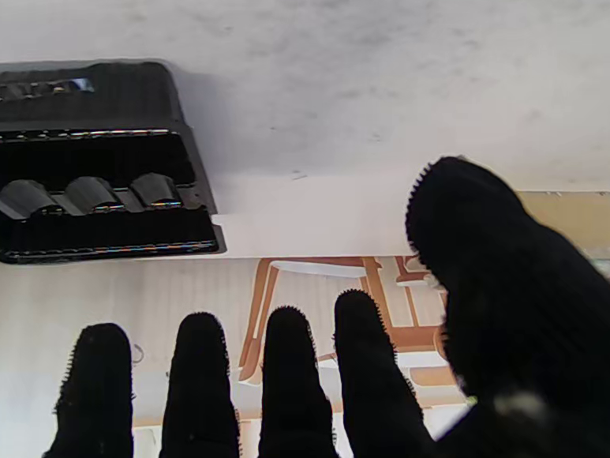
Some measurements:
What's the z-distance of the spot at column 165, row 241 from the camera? 27.4 cm
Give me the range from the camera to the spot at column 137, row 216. 27.1 cm
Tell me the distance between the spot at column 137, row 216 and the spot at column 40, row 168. 7.0 cm
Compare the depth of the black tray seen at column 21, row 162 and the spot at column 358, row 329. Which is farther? The black tray seen at column 21, row 162
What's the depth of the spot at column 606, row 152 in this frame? 28.7 cm
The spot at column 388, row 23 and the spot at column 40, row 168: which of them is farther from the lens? The spot at column 40, row 168
